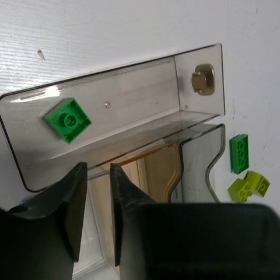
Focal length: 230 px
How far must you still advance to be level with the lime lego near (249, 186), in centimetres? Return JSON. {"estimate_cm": 11.1}
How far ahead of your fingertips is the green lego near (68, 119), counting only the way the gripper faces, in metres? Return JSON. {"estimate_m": 0.075}
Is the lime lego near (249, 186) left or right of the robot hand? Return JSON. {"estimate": "right"}
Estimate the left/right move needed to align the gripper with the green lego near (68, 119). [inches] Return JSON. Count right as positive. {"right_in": -1.3}
